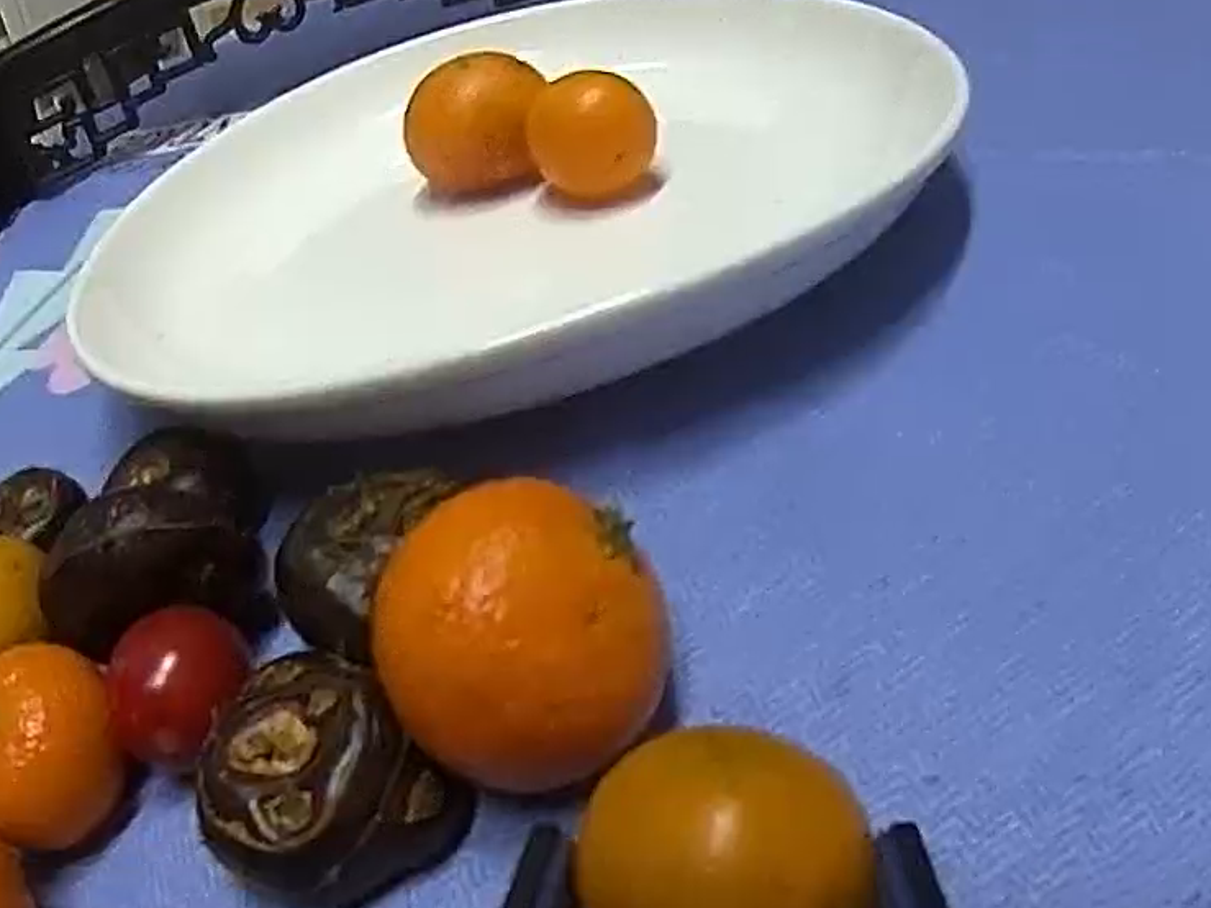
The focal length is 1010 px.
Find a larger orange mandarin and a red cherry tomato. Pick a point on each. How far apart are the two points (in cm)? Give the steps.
Larger orange mandarin: at (523, 607), depth ≈ 13.0 cm
Red cherry tomato: at (177, 666), depth ≈ 15.1 cm
Offset in the image plane ≈ 6.6 cm
Depth offset = 15.1 - 13.0 = 2.1 cm
Total distance = √(offset in the image plane² + depth offset²) = √(6.6² + 2.1²) = 6.9 cm
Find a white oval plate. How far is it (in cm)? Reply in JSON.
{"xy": [287, 289], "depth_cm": 26.5}
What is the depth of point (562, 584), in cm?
13.2
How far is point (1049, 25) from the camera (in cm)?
33.9
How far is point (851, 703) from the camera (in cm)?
15.3
